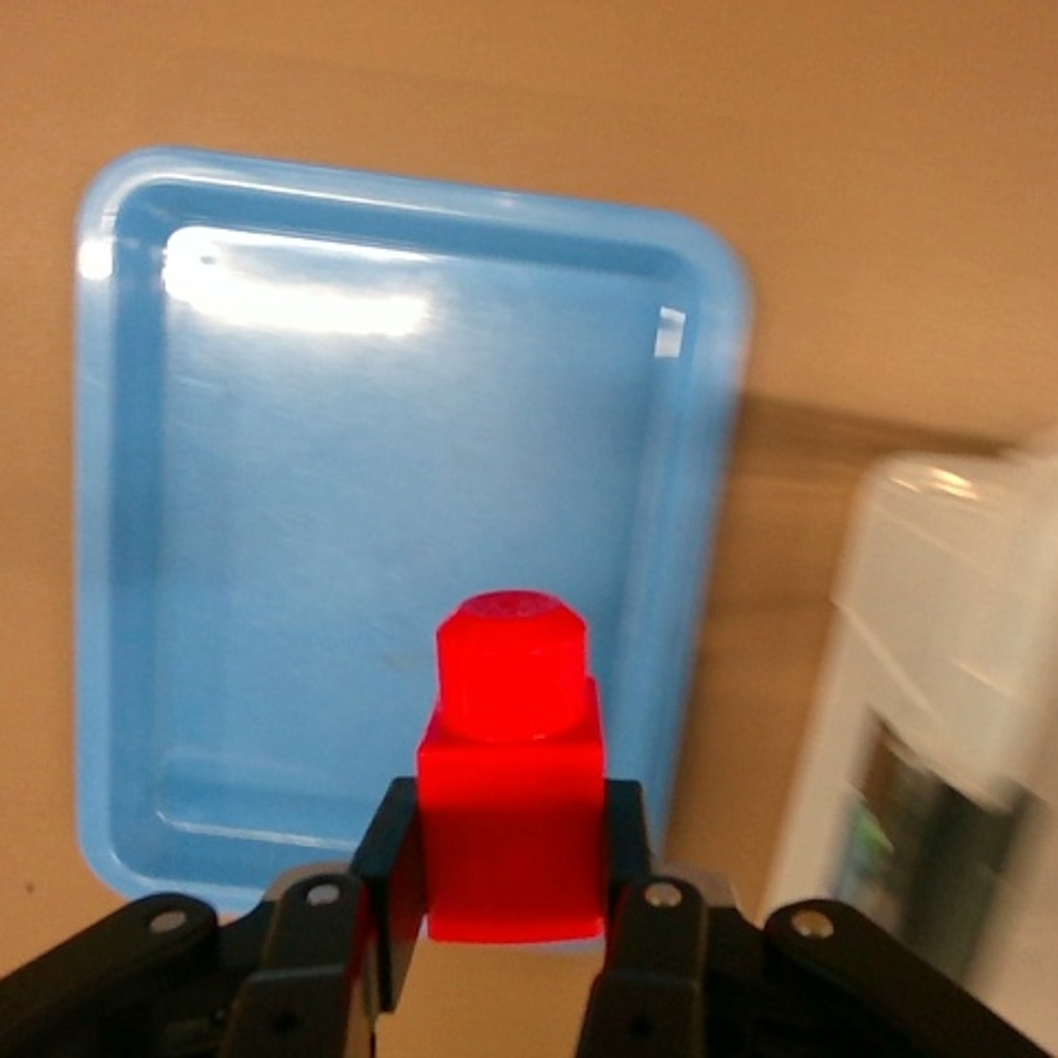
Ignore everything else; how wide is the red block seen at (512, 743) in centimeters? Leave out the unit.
3.0

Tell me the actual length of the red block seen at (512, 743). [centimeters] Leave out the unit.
5.9

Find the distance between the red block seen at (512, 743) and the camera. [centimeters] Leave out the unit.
13.9

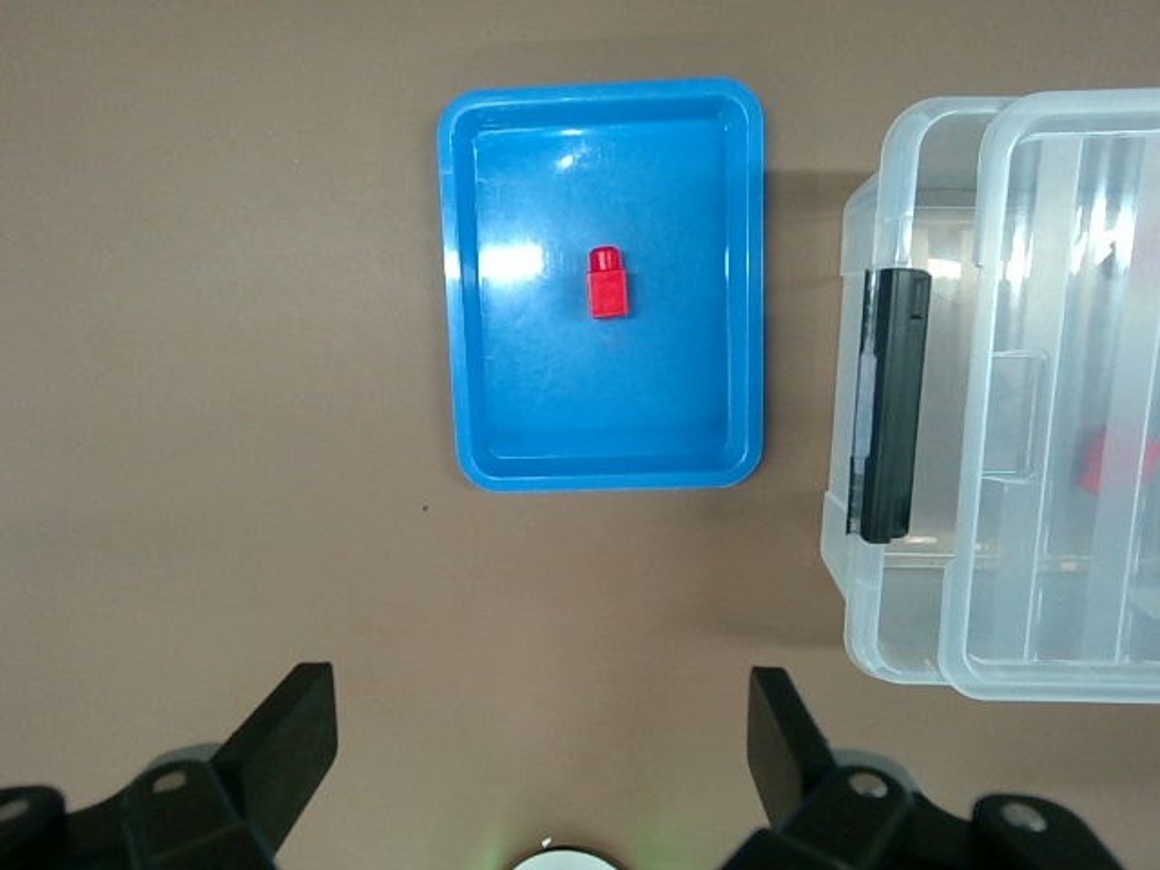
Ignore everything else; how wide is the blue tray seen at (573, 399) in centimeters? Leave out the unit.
26.5

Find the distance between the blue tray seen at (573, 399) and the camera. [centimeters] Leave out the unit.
63.1

